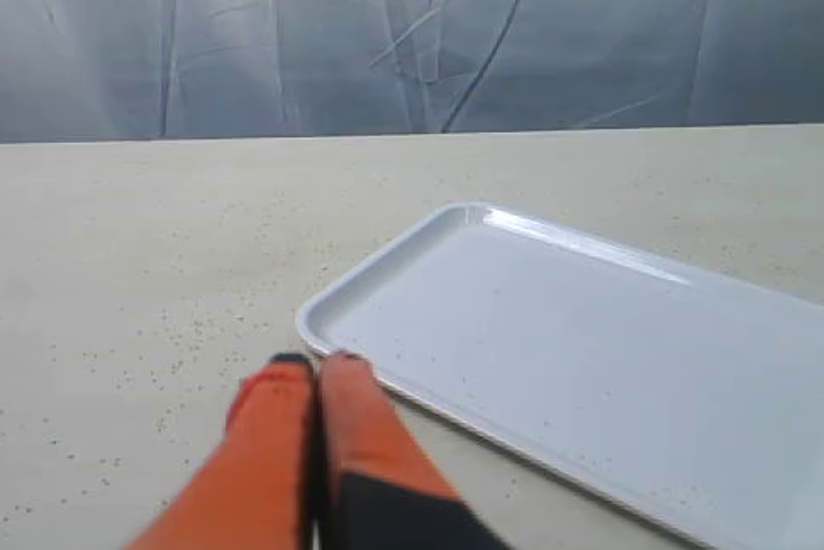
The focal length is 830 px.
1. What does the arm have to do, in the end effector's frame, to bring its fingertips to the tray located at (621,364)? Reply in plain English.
The fingertips will meet the tray located at (621,364) after a gripper-frame move of 15.5 cm to the right, 15.9 cm down and 26.5 cm forward.
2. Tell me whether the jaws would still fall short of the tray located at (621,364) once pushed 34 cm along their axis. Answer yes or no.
no
